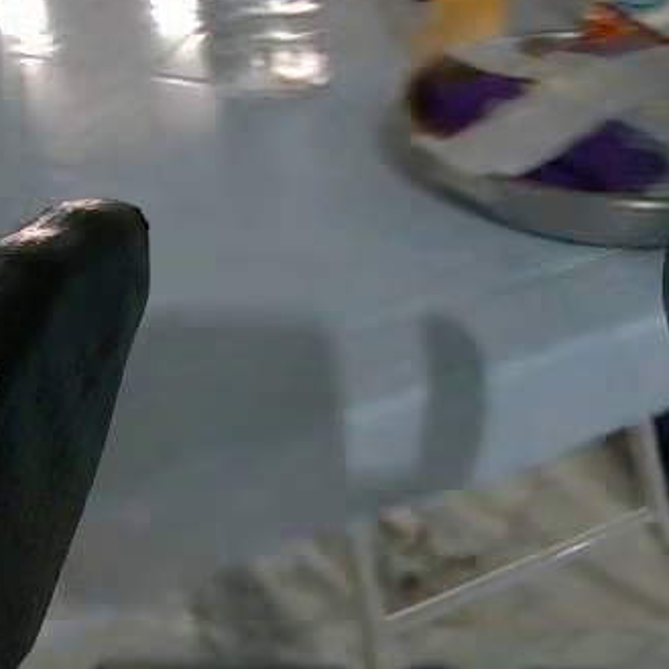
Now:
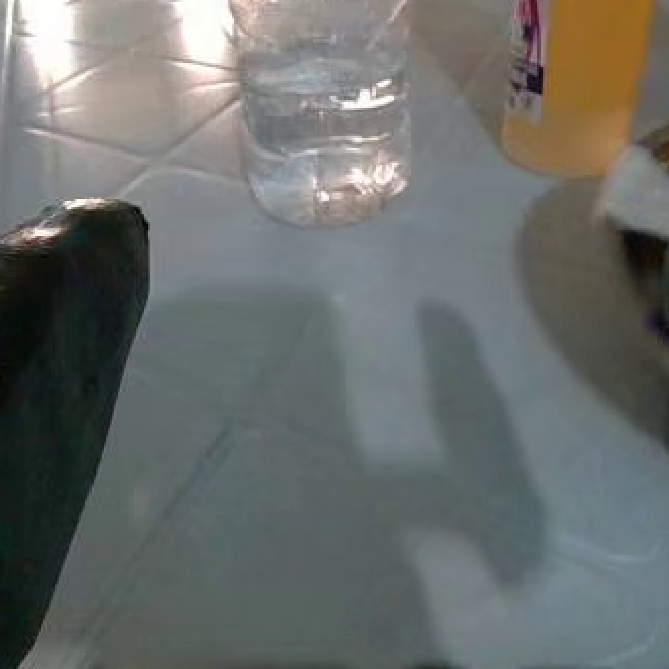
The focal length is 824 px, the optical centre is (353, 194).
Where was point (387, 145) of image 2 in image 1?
[315, 42]
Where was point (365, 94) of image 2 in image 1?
[294, 1]
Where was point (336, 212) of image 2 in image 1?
[278, 94]
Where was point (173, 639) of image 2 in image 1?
[170, 315]
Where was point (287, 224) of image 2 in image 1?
[242, 108]
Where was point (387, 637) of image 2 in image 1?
[304, 306]
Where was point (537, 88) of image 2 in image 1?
out of view
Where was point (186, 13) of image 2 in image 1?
out of view
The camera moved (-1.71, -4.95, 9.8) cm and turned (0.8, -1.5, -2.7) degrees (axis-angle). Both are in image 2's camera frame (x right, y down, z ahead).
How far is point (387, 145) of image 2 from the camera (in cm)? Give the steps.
Same point in image 1: (315, 42)
Lens distortion: small
With the camera's turn undone = (315, 42) rotated by (-0.8, 1.5, 2.7) degrees = (344, 53)
Shift in y = 53 - 145 = -92 px
Pixels from centre = 53 - 194 = -141 px
Depth = (focal length × move down - pixels from centre × move ahead) / shift = (824 × (-4.95) - (-141) × 9.8) / (-92) = (-4078.8 - (-1381.8)) / (-92) = -2697 / (-92) = 29.3 cm
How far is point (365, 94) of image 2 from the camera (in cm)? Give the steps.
Same point in image 1: (294, 1)
Lens distortion: small
With the camera's turn undone = (294, 1) rotated by (-0.8, 1.5, 2.7) degrees = (325, 11)
Shift in y = 11 - 94 = -83 px
Pixels from centre = 11 - 194 = -183 px
Depth = (focal length × move down - pixels from centre × move ahead) / shift = (824 × (-4.95) - (-183) × 9.8) / (-83) = (-4078.8 - (-1793.4)) / (-83) = -2285.4 / (-83) = 27.5 cm
